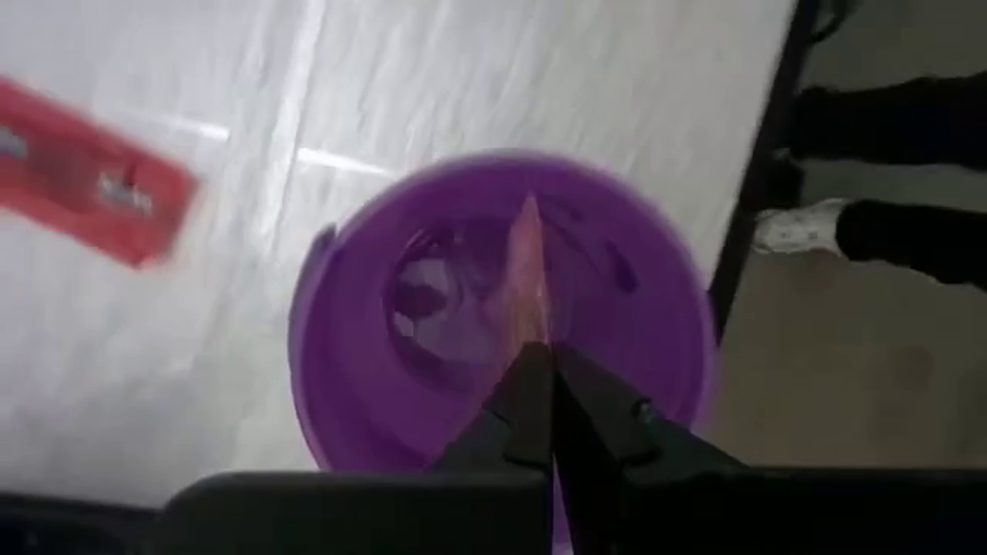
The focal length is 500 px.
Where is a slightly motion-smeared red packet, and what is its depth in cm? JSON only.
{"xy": [87, 184], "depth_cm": 24.5}
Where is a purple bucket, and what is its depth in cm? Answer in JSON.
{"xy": [375, 409], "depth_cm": 20.9}
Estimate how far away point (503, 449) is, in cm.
6.1
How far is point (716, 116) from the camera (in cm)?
29.3
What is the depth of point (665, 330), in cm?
19.3
